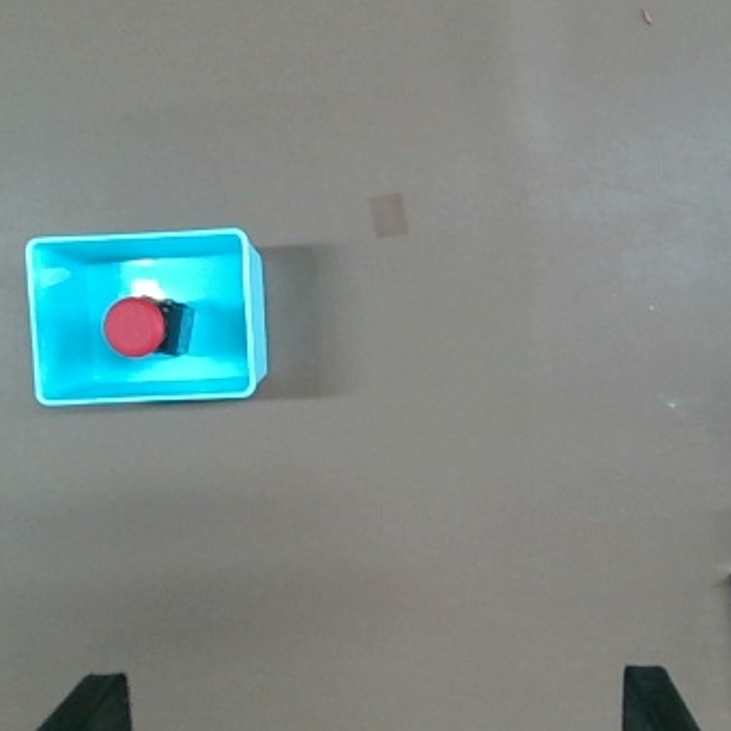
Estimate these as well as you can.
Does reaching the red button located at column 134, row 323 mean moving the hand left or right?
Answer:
Left
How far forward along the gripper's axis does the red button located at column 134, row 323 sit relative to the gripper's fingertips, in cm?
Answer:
36.6 centimetres
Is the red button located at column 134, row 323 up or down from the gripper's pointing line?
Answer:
Up
